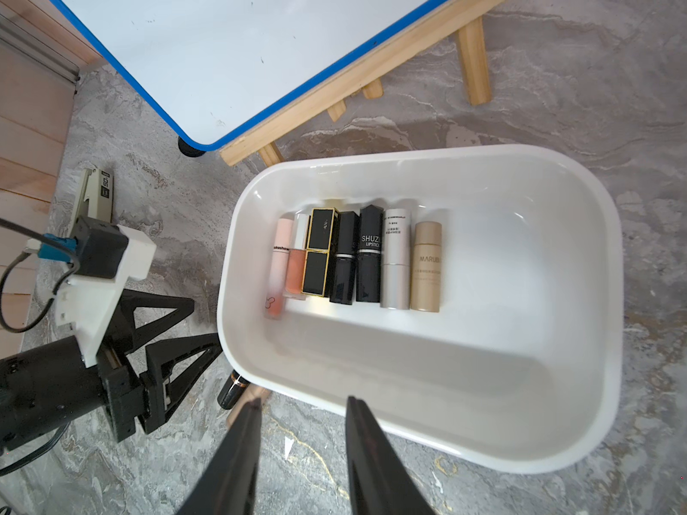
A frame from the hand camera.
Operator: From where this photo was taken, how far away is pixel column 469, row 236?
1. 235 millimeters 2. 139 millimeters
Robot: 1
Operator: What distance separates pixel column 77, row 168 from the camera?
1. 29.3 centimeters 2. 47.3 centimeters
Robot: 2
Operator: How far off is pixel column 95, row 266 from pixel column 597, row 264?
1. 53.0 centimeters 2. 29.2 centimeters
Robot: 2
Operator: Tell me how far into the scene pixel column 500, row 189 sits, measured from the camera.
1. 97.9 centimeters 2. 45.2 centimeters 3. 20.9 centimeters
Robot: 3
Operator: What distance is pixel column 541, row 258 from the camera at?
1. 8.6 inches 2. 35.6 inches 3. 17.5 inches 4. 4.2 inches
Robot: 1
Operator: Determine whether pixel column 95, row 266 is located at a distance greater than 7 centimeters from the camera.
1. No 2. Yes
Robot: 2
